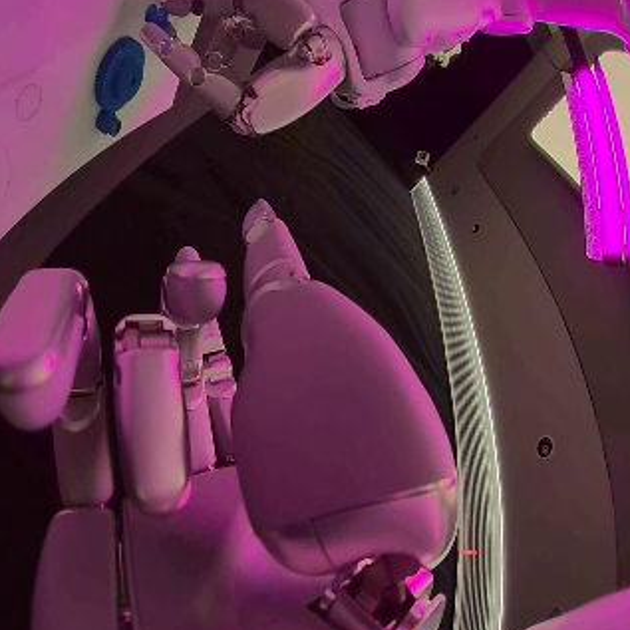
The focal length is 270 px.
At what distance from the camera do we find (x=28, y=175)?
108mm

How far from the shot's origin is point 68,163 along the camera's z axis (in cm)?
14.6

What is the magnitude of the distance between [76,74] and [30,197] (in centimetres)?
8.6

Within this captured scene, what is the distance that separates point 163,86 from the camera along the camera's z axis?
0.759 feet

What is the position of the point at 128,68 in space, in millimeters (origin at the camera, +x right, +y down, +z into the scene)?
(-142, -163, 143)

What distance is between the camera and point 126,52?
0.439 ft

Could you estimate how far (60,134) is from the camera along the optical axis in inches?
4.78

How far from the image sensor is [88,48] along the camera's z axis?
104 mm

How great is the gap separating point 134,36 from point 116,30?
25 millimetres

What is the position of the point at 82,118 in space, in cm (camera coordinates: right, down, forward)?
(-18.0, -13.0, 13.6)

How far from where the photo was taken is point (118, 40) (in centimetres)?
12.5

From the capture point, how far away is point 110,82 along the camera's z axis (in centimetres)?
13.5

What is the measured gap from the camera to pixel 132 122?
0.692 feet

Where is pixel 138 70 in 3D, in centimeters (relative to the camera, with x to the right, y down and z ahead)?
(-14.2, -17.1, 15.6)
